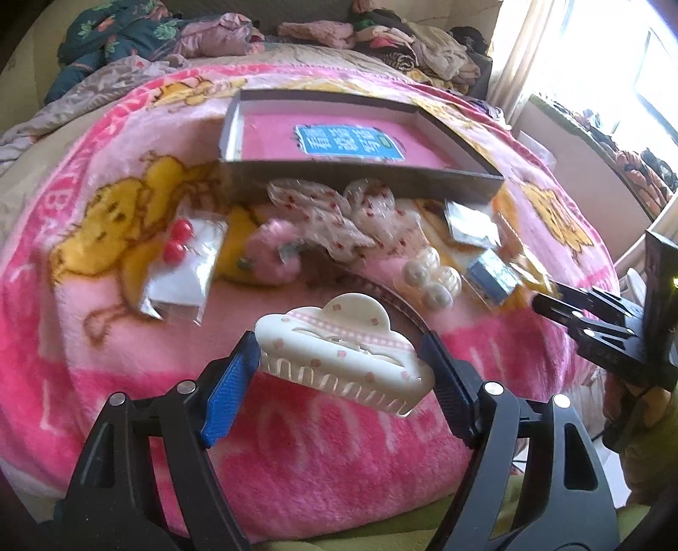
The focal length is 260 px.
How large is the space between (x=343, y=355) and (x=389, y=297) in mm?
56

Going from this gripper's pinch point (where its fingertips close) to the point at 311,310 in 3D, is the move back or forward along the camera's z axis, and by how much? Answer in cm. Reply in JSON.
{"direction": "back", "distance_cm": 2.1}

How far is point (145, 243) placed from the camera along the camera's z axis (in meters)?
0.153

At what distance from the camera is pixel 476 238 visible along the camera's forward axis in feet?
0.740

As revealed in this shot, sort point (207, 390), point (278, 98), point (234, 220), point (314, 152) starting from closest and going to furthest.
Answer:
point (207, 390) → point (234, 220) → point (314, 152) → point (278, 98)

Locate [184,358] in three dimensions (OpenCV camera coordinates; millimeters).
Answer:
(-86, 49, 122)

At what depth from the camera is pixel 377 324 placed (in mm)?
105

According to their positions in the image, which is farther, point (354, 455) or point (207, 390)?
point (354, 455)

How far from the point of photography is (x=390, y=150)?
11.66 inches

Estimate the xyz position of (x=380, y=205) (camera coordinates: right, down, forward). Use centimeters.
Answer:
(3.1, -4.8, 19.0)

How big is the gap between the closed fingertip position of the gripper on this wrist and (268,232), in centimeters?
7.1

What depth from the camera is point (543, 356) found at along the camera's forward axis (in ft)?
0.576

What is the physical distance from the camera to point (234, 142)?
0.246 meters

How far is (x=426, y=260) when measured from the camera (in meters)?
0.167

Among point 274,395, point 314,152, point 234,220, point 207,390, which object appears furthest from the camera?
point 314,152

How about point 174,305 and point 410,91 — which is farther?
point 410,91

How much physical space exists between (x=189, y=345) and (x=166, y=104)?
0.449 meters

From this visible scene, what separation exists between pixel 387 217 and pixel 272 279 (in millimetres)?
84

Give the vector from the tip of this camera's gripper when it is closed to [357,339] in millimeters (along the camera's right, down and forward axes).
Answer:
(8, -7, -26)

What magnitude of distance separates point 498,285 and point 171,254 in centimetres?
23.5

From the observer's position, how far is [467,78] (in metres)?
1.302

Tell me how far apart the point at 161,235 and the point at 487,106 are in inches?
69.89

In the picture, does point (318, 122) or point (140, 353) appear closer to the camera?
point (140, 353)

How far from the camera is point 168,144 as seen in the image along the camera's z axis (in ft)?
0.765

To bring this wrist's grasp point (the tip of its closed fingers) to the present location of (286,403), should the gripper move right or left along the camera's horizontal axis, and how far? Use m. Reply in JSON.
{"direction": "left", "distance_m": 0.027}

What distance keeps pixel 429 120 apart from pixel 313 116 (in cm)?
18.9

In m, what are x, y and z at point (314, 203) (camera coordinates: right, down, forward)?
(-0.017, -0.047, 0.176)
